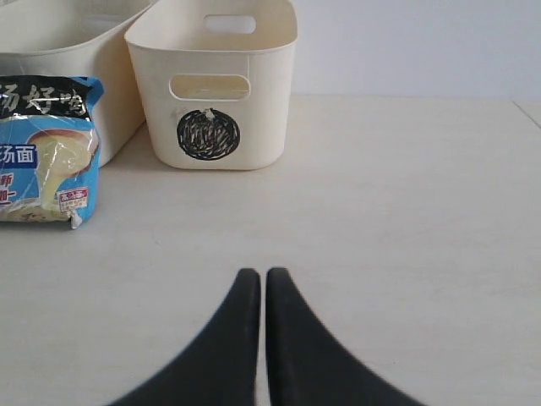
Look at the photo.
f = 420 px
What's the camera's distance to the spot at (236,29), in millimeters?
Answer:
610 mm.
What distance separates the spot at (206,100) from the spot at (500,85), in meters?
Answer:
0.474 m.
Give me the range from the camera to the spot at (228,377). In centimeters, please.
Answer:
6.6 cm.
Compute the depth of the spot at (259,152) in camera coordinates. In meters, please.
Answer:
0.470 m.
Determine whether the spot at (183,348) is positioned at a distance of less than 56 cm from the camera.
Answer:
Yep.
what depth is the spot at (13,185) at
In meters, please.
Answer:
0.380 m.
